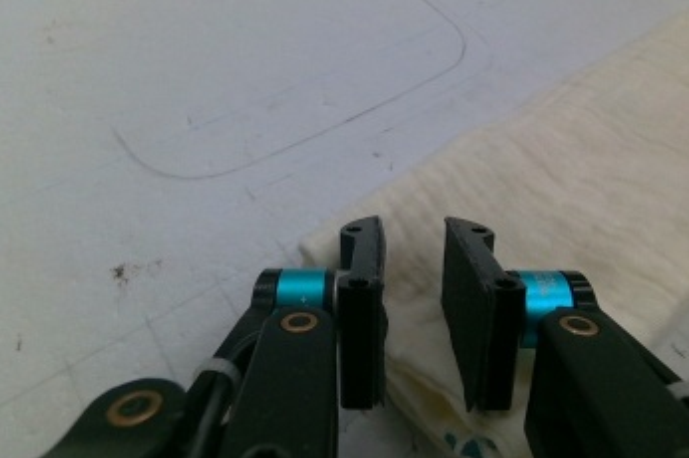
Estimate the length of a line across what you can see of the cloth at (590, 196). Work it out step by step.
Real size ≈ 8.8 cm
Edge pixels: (530, 103), (670, 321)
Apparent size = √((670 − 530)² + (321 − 103)²) = 259 px
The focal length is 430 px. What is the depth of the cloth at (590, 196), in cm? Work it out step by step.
Depth = focal length × real size / apparent size = 430 × 8.8 / 259 = 14.6 cm
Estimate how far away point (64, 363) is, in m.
0.10
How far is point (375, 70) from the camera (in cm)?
16.9
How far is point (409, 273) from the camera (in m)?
0.10
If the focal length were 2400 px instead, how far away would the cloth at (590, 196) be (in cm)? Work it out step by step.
Depth = focal length × real size / apparent size = 2400 × 8.8 / 259 = 81.5 cm
